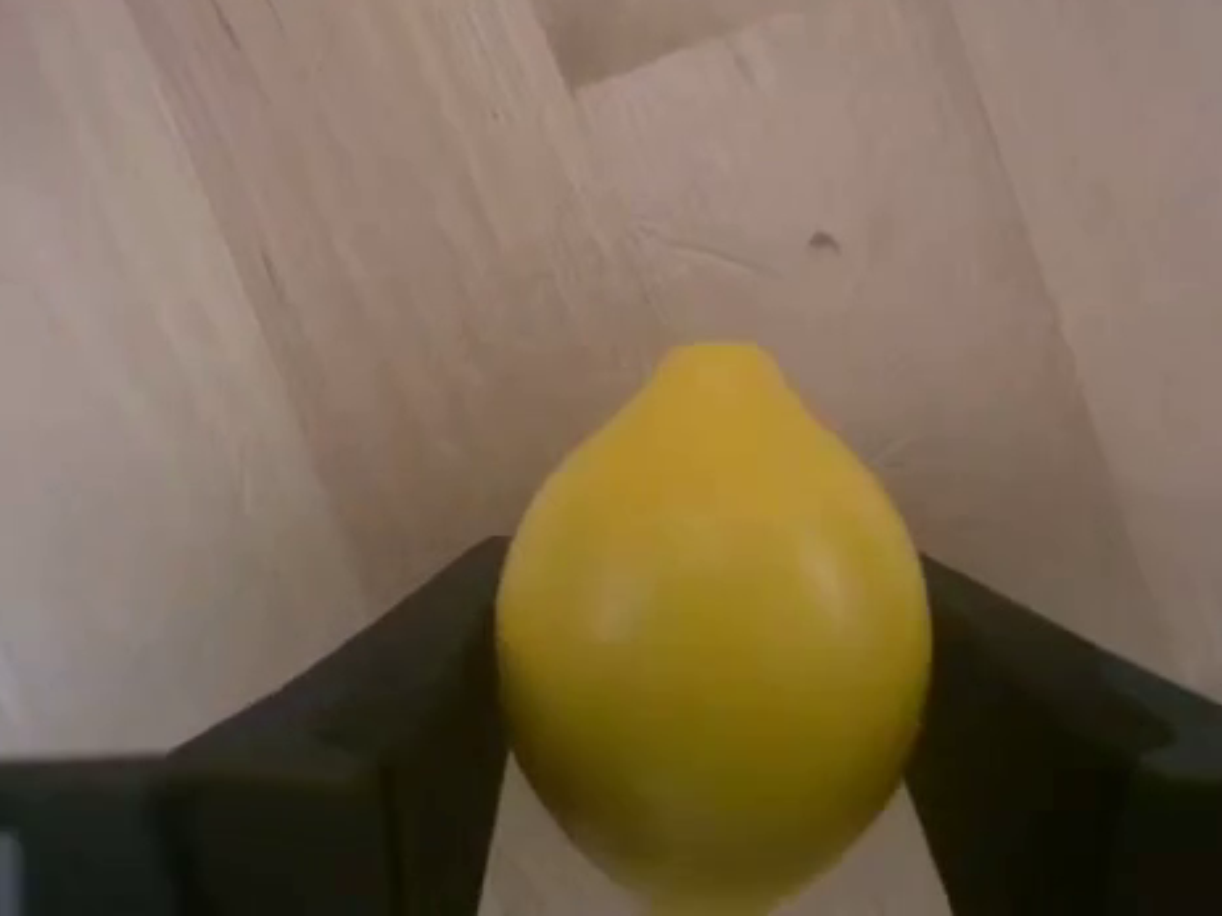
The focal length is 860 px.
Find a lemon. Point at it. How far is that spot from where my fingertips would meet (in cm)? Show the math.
Where the fingertips would meet: pixel (711, 580), depth ≈ 10.9 cm
Lemon: pixel (716, 611), depth ≈ 7.3 cm
Ahead = object depth - fingertip depth = 7.3 - 10.9 = -3.6 cm
Right of the fingertips ≈ -0.3 cm
Down from the fingertips ≈ -0.3 cm
Straight-line distance = √(ahead² + right² + down²) = √((-3.6)² + (-0.3)² + (-0.3)²) = 3.6 cm
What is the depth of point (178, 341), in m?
0.11
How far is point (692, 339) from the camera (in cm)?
10.8
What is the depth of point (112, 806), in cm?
3.3
